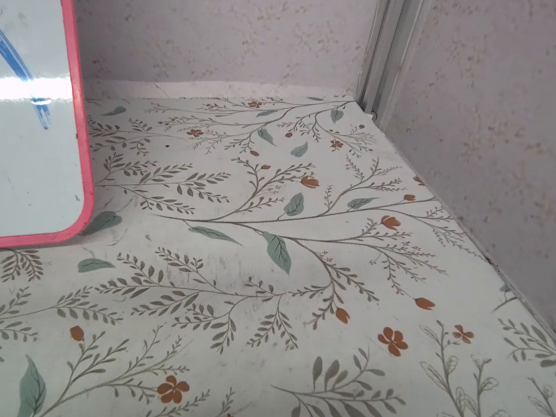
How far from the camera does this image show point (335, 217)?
296 mm

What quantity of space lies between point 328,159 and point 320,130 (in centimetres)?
5.2

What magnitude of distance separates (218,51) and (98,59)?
0.444ft

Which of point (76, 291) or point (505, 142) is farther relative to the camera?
point (505, 142)

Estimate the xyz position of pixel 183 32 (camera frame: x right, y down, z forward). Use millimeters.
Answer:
(-108, -181, 422)

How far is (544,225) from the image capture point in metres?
0.31

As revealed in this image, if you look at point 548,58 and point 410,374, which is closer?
point 410,374

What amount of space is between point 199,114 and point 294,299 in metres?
0.24

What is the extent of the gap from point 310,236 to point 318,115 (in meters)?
0.19

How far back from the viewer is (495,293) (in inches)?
10.08

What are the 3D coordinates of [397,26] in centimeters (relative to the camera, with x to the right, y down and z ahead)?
(13.4, -19.2, 45.8)

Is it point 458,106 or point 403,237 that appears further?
point 458,106

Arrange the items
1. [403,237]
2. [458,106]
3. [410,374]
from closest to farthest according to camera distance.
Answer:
[410,374] → [403,237] → [458,106]

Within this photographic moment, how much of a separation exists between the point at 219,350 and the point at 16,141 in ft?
0.53

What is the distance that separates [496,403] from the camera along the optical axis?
0.641ft

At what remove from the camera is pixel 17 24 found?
198 millimetres

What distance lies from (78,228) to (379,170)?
26.2 centimetres

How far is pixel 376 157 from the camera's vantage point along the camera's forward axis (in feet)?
1.22

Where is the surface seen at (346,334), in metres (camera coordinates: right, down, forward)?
(0.040, 0.070, 0.214)

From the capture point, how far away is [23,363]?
0.559 ft

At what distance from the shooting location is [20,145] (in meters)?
0.20

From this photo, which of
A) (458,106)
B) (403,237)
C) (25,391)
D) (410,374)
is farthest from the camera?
(458,106)

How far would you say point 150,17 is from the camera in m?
0.40
